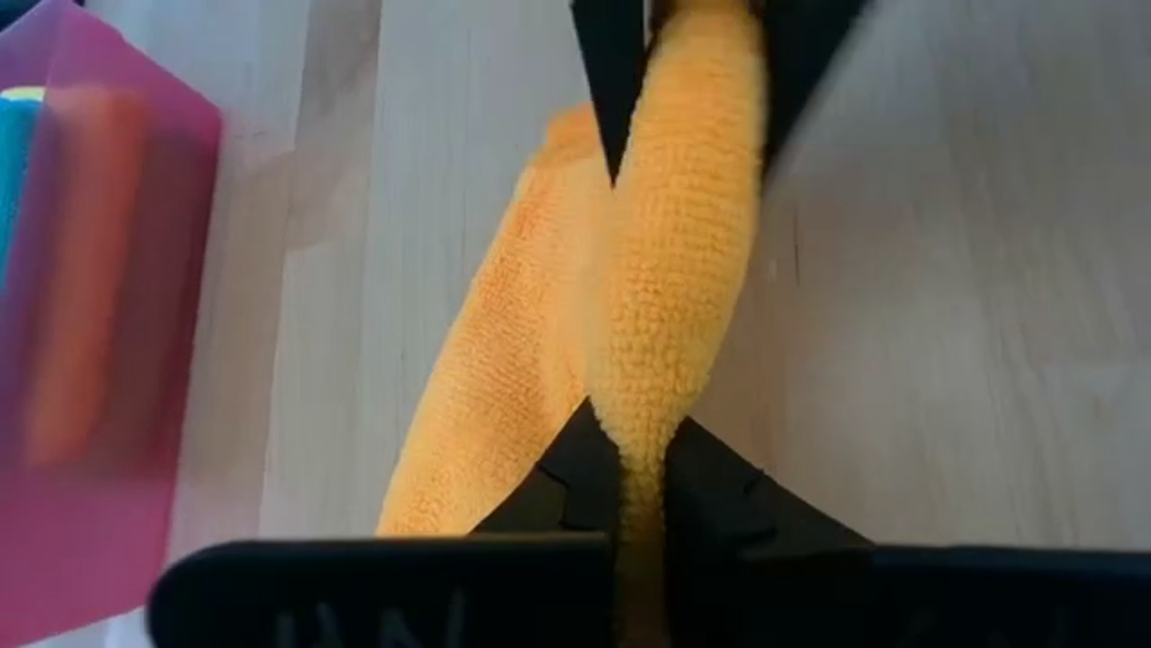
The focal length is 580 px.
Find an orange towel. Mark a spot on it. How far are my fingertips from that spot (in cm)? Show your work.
Where the fingertips would meet: at (634, 431), depth ≈ 11.0 cm
Orange towel: at (98, 114), depth ≈ 23.6 cm
Ahead = object depth − fingertip depth = 23.6 − 11.0 = 12.6 cm
Right of the fingertips ≈ -20.8 cm
Down from the fingertips ≈ -10.7 cm
Straight-line distance = √(ahead² + right² + down²) = √(12.6² + (-20.8)² + (-10.7)²) = 26.6 cm
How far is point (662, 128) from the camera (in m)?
0.095
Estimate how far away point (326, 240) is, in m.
0.230
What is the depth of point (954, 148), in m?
0.134
